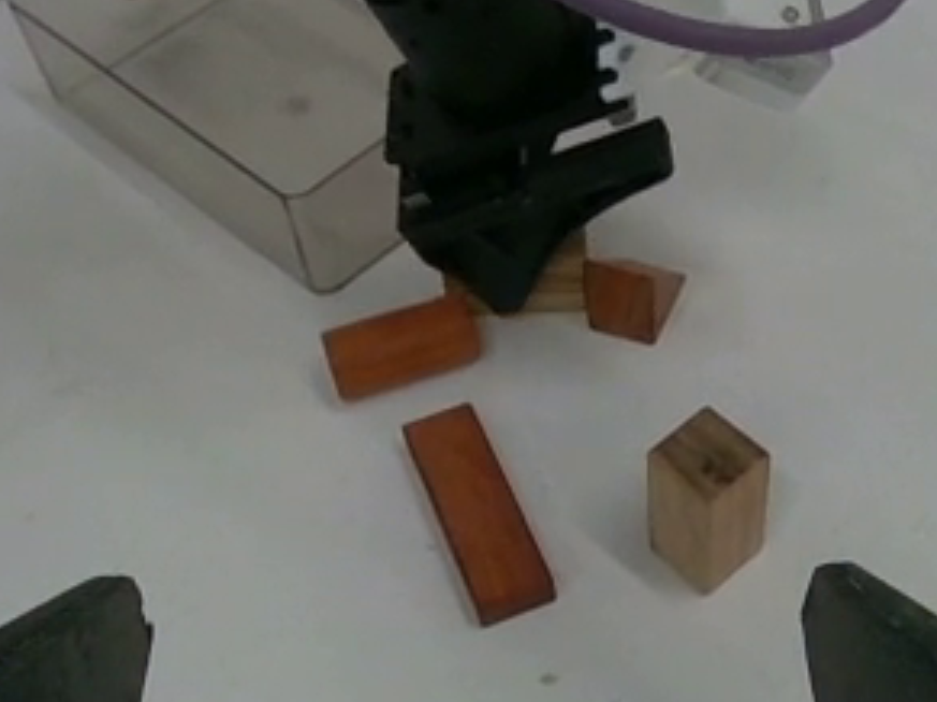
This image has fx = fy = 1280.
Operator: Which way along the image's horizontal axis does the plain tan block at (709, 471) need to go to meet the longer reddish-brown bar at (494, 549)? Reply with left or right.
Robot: left
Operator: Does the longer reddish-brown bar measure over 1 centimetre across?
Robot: yes
